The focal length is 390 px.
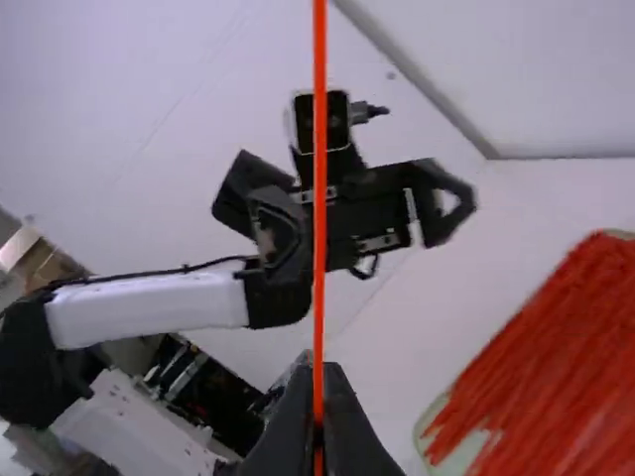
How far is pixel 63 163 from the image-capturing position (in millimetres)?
798

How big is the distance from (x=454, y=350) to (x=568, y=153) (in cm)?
42.7

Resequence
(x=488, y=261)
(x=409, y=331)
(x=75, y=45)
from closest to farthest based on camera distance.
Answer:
(x=488, y=261) < (x=409, y=331) < (x=75, y=45)

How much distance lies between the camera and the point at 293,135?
11.24 inches

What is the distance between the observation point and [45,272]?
2.682 metres

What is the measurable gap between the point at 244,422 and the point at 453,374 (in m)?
1.606

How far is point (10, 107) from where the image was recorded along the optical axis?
0.767 metres

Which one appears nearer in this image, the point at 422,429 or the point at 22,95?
the point at 422,429

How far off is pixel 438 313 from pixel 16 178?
87.6 cm

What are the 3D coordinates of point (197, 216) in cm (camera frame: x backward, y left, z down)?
(-85.1, 26.4, -5.7)

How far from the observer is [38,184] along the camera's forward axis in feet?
2.626

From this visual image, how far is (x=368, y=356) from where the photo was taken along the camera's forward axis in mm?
759

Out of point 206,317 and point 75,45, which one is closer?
point 206,317

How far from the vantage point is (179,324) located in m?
0.358

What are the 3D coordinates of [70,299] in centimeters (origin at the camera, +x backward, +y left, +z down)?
(-34.2, 22.0, 5.1)

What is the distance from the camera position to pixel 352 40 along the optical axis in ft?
2.709

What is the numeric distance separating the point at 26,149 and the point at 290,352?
713 mm
